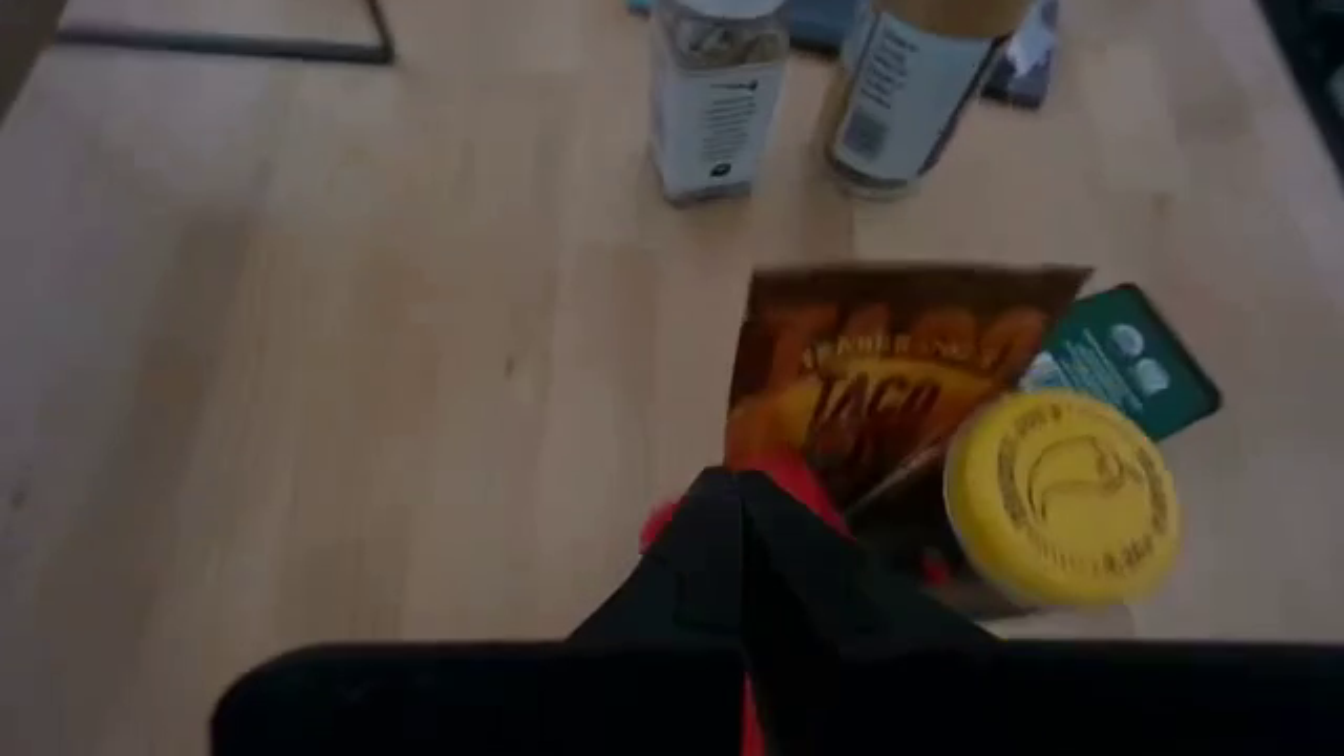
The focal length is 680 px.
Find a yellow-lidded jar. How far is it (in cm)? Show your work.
Location: (1057, 479)
Edges: (946, 497), (1174, 497)
Size in pixels = 1174 − 946 = 228 px
Physical size ≈ 4.9 cm
Distance = focal length × physical size / size in pixels = 680 × 4.9 / 228 = 14.6 cm
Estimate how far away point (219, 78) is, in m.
0.319
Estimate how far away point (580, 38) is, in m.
0.343
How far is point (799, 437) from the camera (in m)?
0.197
